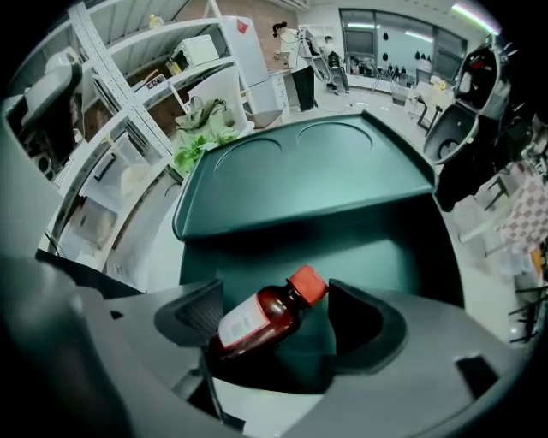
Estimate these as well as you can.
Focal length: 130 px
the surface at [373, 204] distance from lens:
78 millimeters
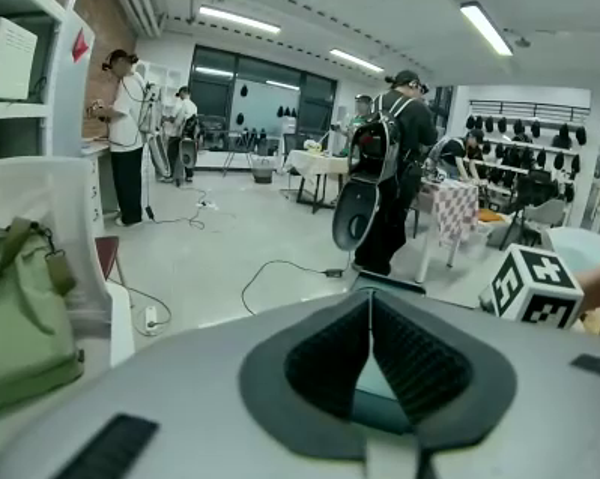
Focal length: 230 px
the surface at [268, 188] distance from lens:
3823 millimeters
